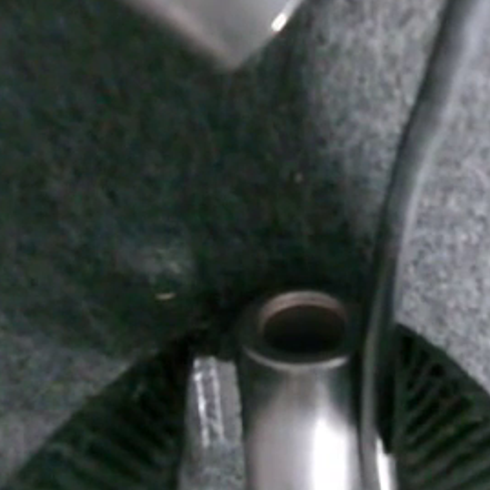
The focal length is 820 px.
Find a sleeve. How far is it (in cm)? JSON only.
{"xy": [297, 449], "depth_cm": 12.2}
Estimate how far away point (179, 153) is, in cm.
13.2
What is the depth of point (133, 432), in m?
0.10
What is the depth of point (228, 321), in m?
0.15
